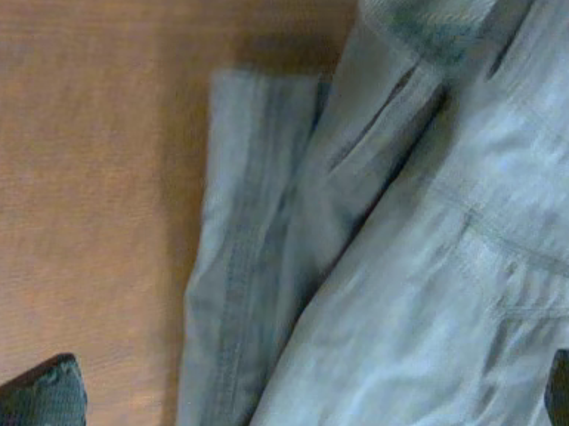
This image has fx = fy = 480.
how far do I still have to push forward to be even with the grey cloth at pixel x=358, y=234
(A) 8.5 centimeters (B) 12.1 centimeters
B

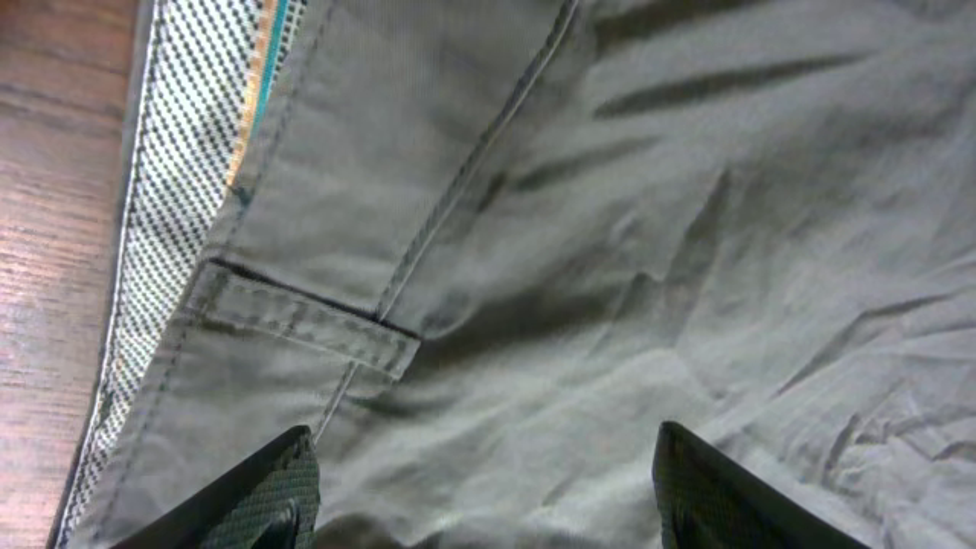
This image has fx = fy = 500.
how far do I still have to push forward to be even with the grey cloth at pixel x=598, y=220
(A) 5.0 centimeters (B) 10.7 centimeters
A

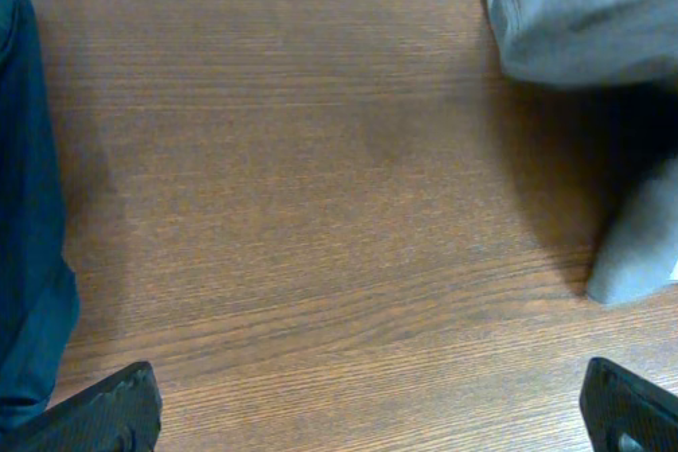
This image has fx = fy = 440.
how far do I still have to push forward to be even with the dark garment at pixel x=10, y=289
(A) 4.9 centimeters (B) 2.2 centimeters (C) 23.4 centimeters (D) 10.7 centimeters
D

